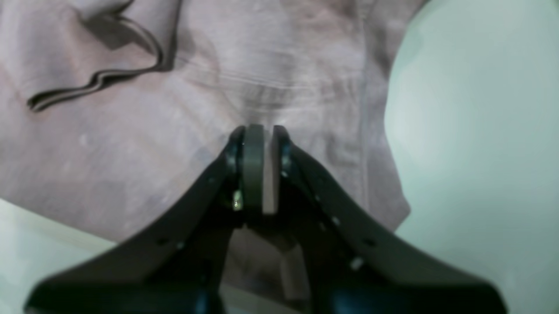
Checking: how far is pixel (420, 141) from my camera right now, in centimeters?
13.3 centimeters
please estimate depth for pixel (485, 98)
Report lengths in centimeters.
13.5 centimeters
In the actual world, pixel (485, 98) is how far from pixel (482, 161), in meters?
0.036 meters
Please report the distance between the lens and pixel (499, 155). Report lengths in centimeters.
13.3 centimeters
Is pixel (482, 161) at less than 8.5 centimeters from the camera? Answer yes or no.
no
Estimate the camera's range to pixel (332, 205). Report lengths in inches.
2.7 inches
